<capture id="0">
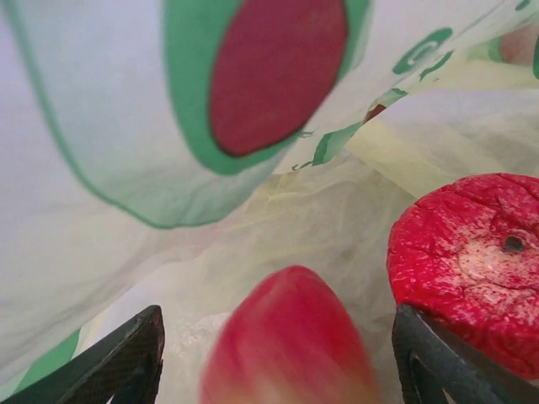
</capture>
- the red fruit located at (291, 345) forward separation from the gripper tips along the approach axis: 0.005 m
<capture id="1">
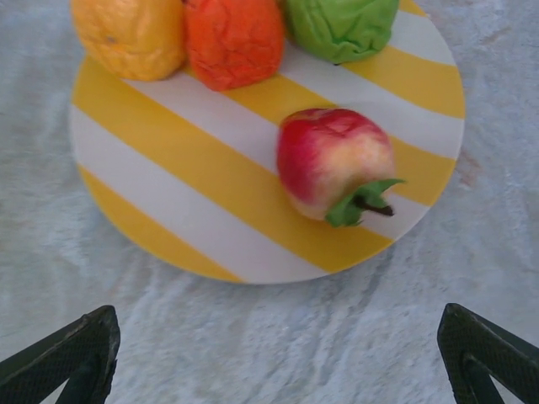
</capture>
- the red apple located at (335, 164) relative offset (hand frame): Right 0.026 m / up 0.022 m / forward 0.074 m
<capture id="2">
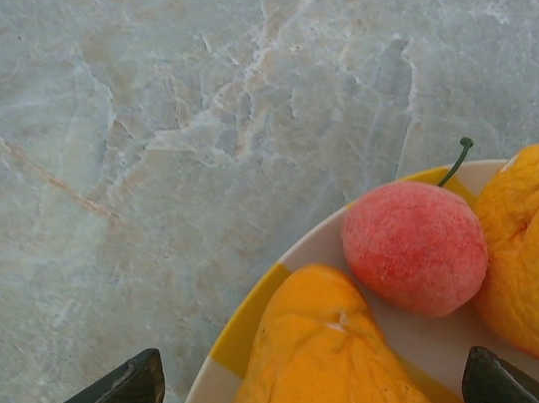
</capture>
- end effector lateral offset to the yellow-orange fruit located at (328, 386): Right 0.003 m
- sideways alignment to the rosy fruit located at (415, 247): Right 0.026 m
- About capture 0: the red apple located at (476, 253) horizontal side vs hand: Right
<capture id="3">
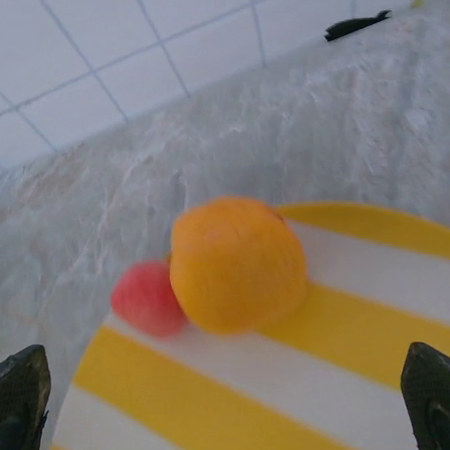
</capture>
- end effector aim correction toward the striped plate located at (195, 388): Left 0.015 m / down 0.088 m
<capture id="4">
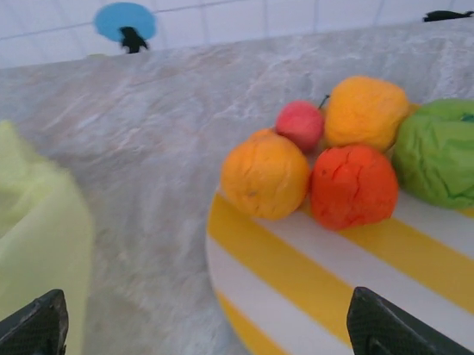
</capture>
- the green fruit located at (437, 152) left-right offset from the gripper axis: Right 0.145 m
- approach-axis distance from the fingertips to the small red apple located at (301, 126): 0.197 m
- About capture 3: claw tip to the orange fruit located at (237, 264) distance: 0.064 m
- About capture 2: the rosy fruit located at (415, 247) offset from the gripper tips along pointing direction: 0.018 m
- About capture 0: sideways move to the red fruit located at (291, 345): Right 0.004 m
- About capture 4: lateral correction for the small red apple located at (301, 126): Right 0.076 m
